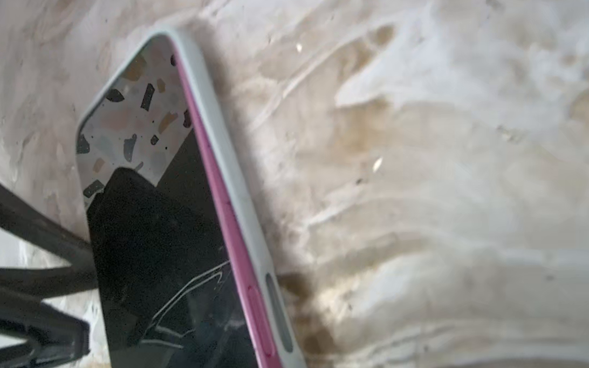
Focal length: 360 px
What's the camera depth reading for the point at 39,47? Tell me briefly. Somewhere near 7.6 inches.
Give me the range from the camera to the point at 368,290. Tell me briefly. Somewhere near 3.7 inches.
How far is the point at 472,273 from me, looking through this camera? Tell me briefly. Looks like 3.3 inches.
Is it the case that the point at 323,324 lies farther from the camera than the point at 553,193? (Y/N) Y.
